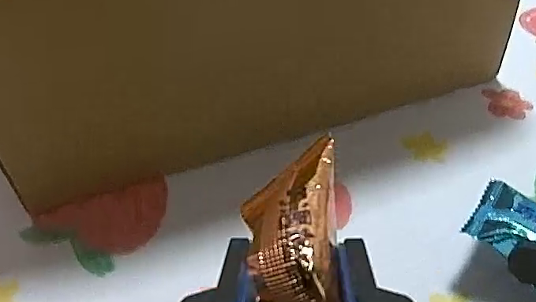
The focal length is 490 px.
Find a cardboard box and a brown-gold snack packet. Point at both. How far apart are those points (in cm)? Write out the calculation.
Cardboard box: at (134, 19), depth ≈ 18.2 cm
Brown-gold snack packet: at (292, 223), depth ≈ 11.9 cm
Difference across the image ≈ 9.2 cm
Depth difference = 18.2 - 11.9 = 6.3 cm
Distance = sqrt(difference across the image^2 + depth difference^2) = sqrt(9.2^2 + 6.3^2) = 11.2 cm
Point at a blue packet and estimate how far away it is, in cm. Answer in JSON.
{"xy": [507, 219], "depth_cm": 18.4}
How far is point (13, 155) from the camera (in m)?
0.198
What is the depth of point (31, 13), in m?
0.160
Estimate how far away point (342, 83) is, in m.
0.256
